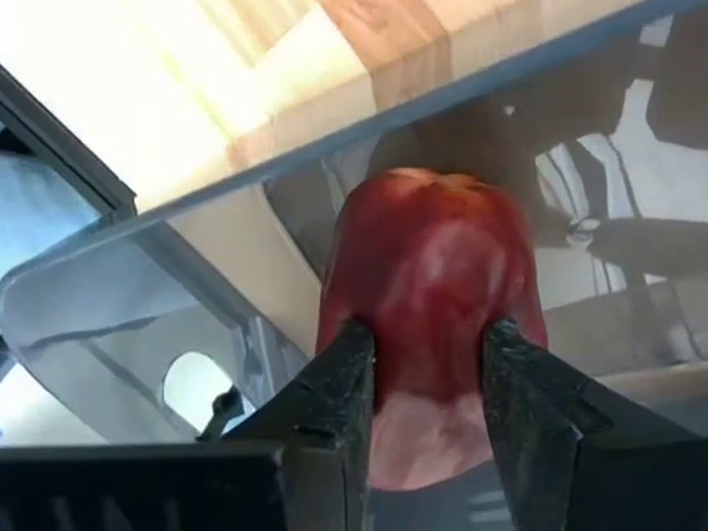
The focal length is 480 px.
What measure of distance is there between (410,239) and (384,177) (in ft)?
0.065

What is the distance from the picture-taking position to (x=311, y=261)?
0.552 feet

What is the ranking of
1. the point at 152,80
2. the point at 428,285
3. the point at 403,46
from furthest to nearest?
the point at 152,80 → the point at 403,46 → the point at 428,285

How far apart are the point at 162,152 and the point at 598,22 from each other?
0.127 m

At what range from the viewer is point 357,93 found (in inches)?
4.99

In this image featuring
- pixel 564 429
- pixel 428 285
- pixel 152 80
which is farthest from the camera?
pixel 152 80

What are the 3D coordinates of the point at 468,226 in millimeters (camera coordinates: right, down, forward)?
(24, -8, 97)

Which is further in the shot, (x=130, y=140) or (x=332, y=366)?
(x=130, y=140)

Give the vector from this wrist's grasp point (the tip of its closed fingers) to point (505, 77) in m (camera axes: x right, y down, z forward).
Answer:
(0.018, -0.064, 0.007)

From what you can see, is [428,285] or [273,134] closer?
[428,285]

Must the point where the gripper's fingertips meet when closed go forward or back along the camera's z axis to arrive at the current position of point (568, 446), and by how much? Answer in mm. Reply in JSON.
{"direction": "back", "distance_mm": 45}

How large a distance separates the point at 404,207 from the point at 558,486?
59 mm

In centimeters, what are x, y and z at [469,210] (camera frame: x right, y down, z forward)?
(2.4, -1.2, 9.8)

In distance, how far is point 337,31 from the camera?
119mm

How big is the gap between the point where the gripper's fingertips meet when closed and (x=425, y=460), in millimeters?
27

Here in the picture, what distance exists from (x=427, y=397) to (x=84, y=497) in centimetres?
7.5

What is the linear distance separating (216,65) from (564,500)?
12.9 cm

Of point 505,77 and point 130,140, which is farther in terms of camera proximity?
point 130,140

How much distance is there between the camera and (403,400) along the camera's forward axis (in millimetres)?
102

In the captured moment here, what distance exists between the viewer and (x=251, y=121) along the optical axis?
0.140 metres

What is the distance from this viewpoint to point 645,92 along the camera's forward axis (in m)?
0.108

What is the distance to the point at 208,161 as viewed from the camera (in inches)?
6.00

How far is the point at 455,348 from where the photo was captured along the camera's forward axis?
10.1 centimetres

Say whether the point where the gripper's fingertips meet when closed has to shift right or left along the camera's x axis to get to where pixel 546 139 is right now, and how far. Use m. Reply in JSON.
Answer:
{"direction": "right", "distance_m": 0.031}

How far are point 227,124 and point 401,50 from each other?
0.056 m

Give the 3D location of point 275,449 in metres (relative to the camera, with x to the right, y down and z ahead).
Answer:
(-0.006, 0.014, 0.036)

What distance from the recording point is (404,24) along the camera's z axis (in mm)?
114
